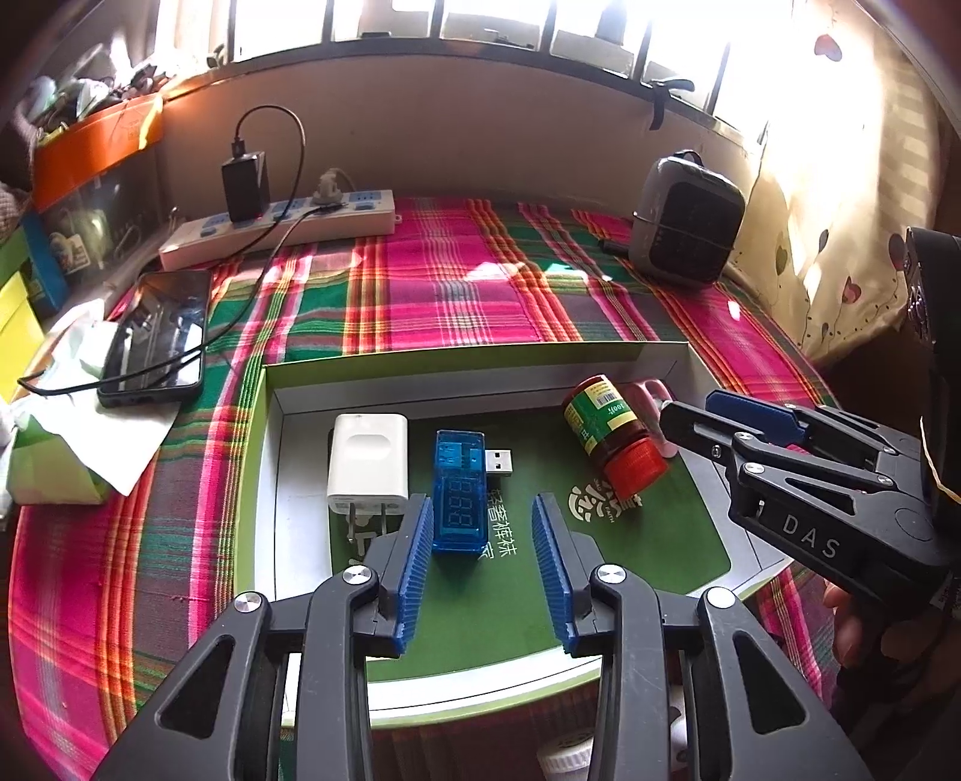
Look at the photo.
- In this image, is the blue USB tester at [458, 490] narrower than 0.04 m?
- Yes
